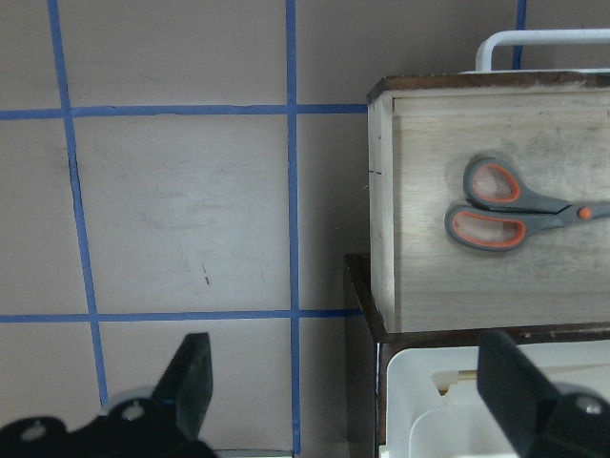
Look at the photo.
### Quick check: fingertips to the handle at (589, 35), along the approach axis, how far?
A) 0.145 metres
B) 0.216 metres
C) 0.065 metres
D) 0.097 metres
B

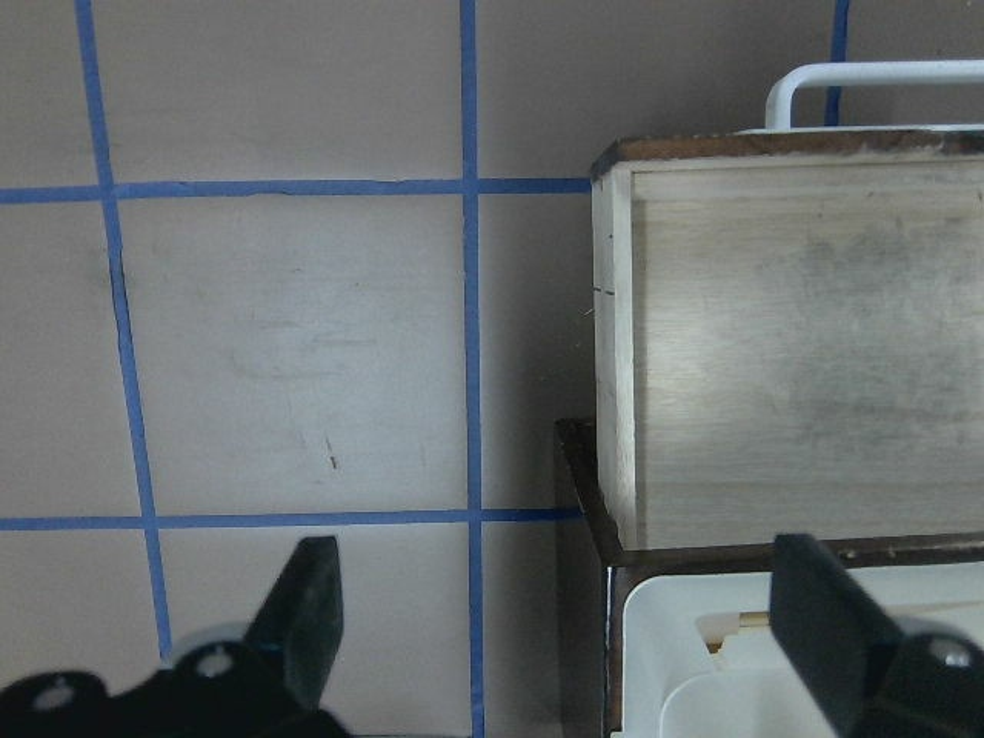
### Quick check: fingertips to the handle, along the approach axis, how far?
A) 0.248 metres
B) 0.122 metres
A

